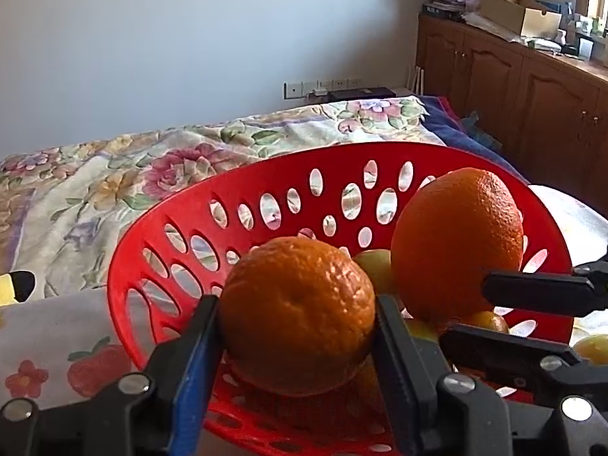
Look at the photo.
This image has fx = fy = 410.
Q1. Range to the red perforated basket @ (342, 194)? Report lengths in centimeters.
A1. 30.7

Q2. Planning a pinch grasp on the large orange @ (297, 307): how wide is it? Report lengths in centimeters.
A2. 4.2

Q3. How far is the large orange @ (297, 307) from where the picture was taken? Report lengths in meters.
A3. 0.099

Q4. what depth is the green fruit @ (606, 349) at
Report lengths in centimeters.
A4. 19.0

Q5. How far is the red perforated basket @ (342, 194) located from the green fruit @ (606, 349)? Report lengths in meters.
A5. 0.223

